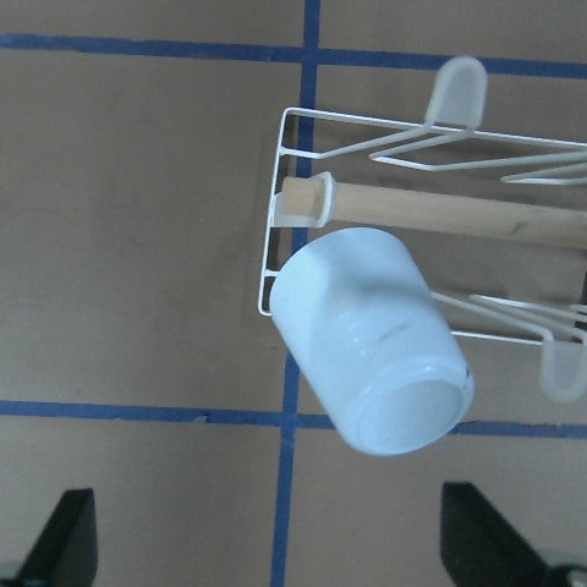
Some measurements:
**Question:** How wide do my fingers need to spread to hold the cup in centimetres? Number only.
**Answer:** 6.4

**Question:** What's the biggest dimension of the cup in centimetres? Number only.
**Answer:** 10.2

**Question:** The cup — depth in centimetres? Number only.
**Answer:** 23.5

